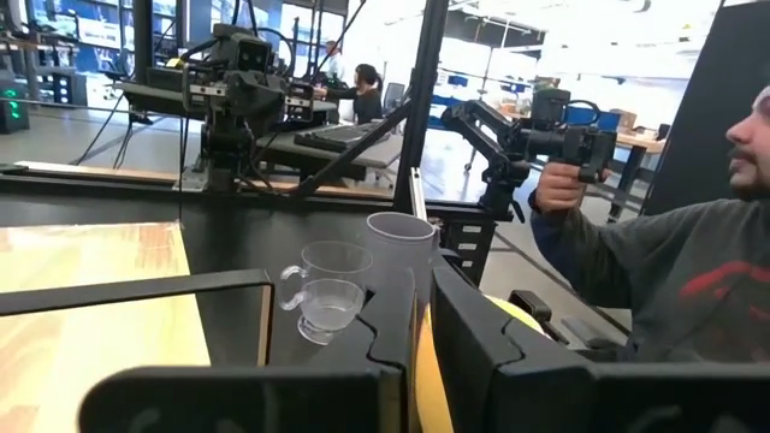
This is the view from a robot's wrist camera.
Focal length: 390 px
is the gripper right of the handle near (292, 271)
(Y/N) Y
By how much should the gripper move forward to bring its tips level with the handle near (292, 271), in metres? Approx. 0.23m.
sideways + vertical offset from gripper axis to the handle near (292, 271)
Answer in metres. 0.10m left, then 0.12m down.
